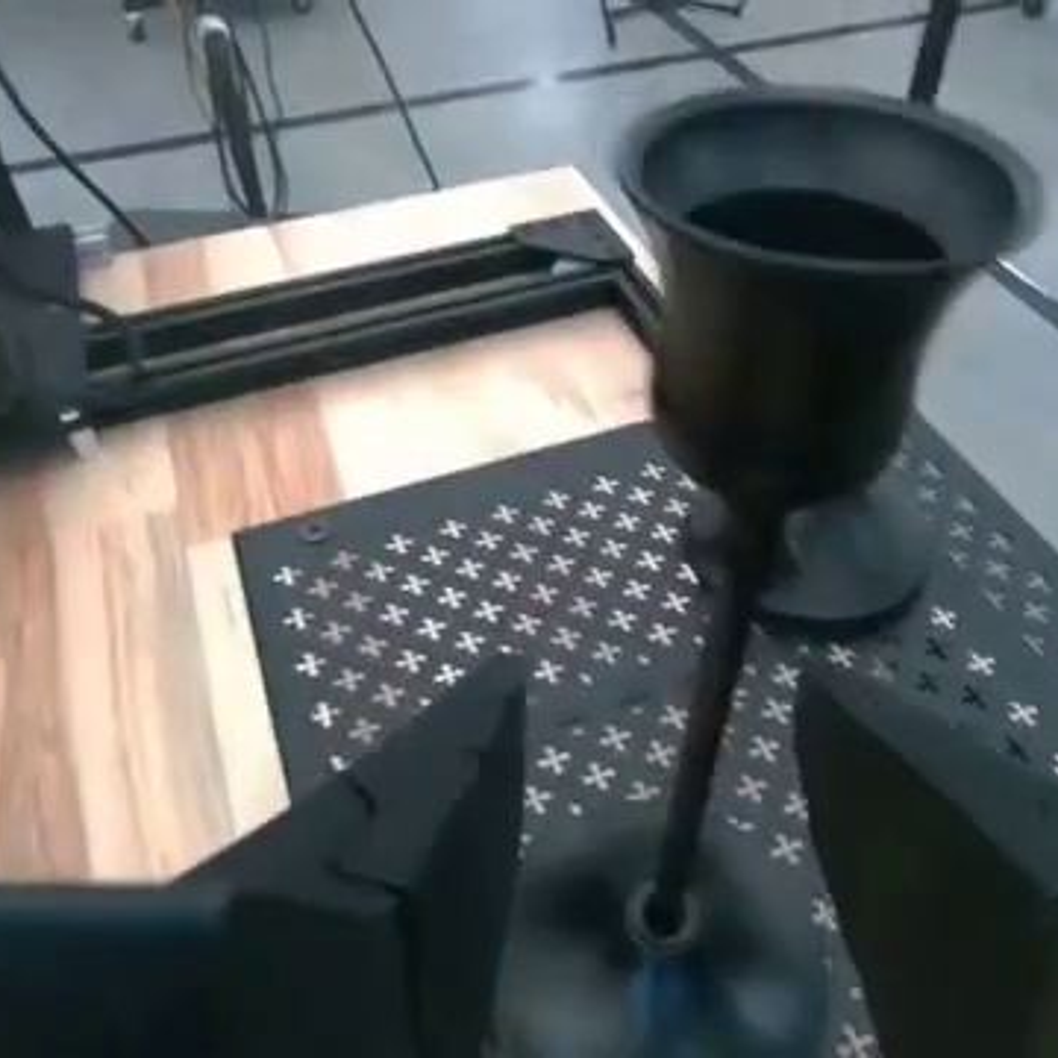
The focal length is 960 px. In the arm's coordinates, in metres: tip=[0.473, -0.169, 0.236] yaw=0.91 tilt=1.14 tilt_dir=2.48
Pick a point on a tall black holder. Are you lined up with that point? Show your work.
Tall black holder: at (627, 980)
Where the gripper would land, going straight down: (631, 1028)
Offset right in the image ≈ 0.000 m
Offset up in the image ≈ 0.009 m
Image right, in the arm's axes = (cos(yaw), sin(yaw)) = (cos(0.91), sin(0.91)) = (0.614, 0.790)
Image up, in the arm's axes = (-sin(yaw), cos(yaw)) = (-0.790, 0.614)
Move = offset right × image right + offset up × image up = 0.000 × (0.614, 0.790) + 0.009 × (-0.790, 0.614) = (-0.007, 0.006) m
Target = tip + move = (0.473, -0.169) + (-0.007, 0.006) = (0.466, -0.163) m
Distance to move = √((-0.007)² + 0.006²) = 0.009 m
Lined up (within 0.02 m)? 0.009 < 0.02, so yes
